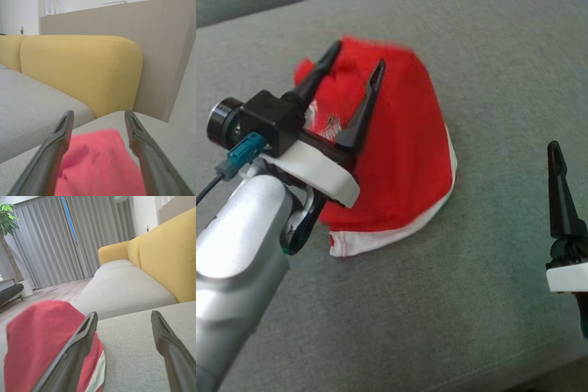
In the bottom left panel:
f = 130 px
camera to the garment at [40, 337] distance pls
Measure in cm. Number only.
21
Estimate how far from the lens the spot at [50, 268] is. Measure in cm. Number only.
383
Depth estimate for the spot at [122, 207], please. Measure in cm. Number only.
321
Which of these is closer to the viewer: the spot at [43, 283] or the spot at [11, 229]?
spot at [11, 229]
